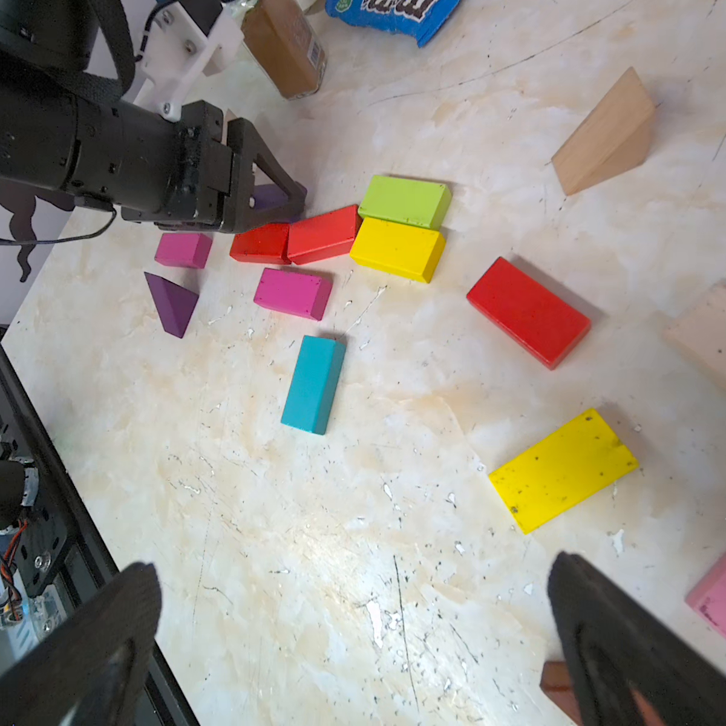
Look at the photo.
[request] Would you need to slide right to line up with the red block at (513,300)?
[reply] Yes
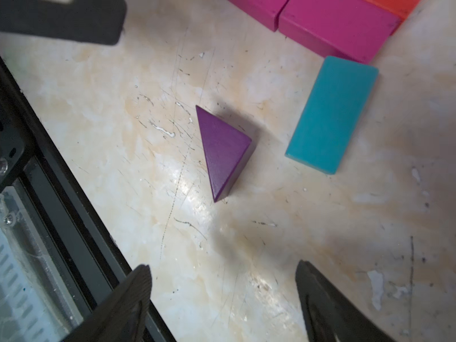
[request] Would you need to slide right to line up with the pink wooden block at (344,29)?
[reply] Yes
